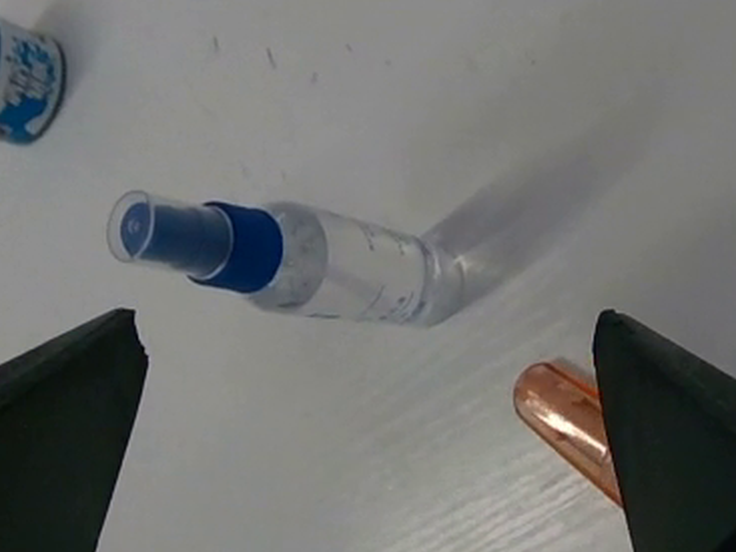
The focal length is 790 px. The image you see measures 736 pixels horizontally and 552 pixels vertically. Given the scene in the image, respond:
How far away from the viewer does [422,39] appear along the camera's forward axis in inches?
11.67

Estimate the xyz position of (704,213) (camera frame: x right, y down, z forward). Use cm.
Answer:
(10.1, -1.9, 23.1)

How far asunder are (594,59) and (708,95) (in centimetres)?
4.0

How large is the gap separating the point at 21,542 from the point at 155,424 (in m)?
0.257

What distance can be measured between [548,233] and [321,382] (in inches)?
4.16

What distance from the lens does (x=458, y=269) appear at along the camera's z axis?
27.4 cm

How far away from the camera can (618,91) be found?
0.250 metres

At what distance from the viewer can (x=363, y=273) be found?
229 mm

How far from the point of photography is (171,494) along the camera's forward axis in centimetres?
34.6

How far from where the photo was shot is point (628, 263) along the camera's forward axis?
243 mm

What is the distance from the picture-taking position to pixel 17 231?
1.435 ft

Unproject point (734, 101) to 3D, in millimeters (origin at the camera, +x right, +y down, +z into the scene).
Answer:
(110, -52, 229)

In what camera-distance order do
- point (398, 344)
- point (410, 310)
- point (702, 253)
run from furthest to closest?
point (398, 344) → point (410, 310) → point (702, 253)

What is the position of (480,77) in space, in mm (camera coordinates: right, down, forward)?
(41, -72, 280)

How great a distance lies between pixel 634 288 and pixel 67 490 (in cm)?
17.8

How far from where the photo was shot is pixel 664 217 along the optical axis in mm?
238

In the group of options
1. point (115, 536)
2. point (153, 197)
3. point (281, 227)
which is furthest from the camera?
point (115, 536)

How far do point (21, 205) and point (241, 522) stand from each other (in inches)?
9.00

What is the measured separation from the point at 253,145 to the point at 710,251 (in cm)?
19.4

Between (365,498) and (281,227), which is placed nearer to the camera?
(281,227)

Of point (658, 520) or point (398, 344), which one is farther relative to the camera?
point (398, 344)

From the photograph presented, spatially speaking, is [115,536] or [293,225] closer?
[293,225]

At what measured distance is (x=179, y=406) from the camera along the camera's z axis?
34.9 centimetres
